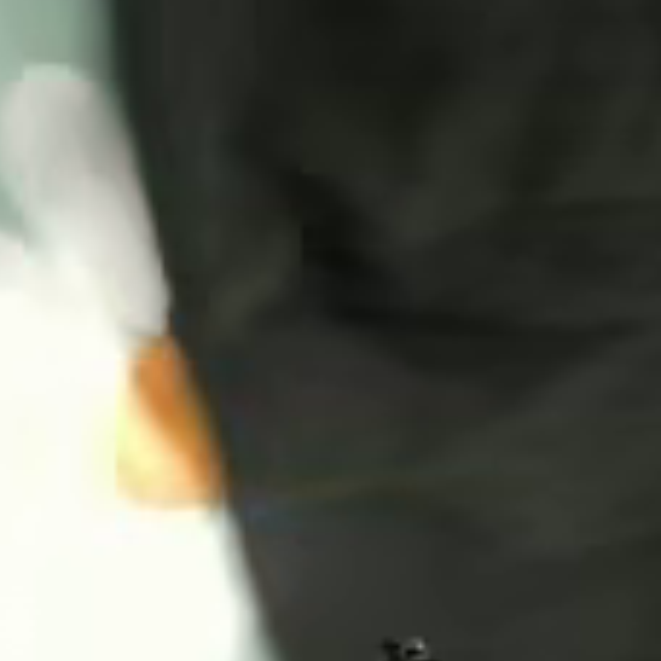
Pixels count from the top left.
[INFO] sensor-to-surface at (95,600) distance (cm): 19.2
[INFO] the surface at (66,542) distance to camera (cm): 18.1
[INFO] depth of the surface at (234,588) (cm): 21.4
